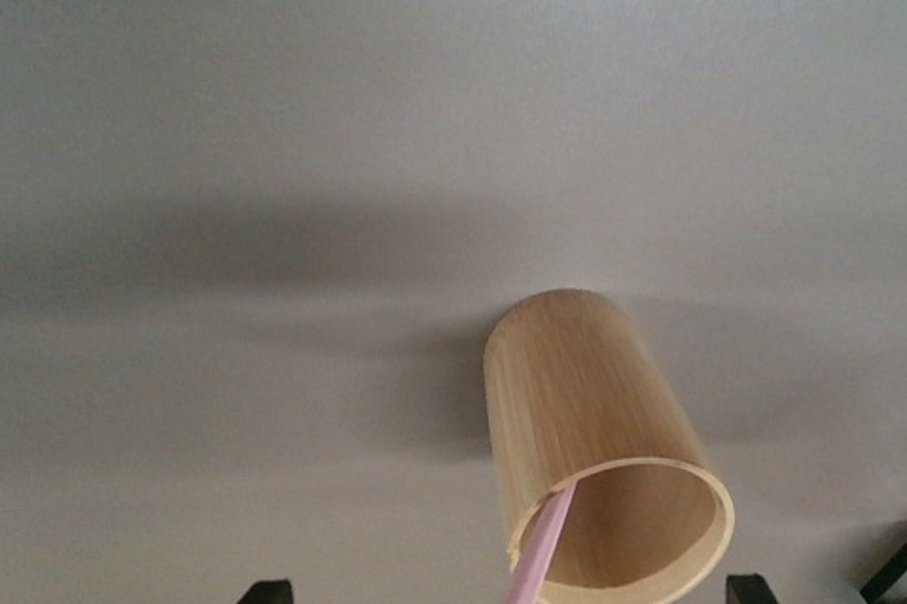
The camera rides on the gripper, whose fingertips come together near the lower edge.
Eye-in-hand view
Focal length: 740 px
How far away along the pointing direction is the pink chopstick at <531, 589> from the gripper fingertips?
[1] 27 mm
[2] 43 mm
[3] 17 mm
1
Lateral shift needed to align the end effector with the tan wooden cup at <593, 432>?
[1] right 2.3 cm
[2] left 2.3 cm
1
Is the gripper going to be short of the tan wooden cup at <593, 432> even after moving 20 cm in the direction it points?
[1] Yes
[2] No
2
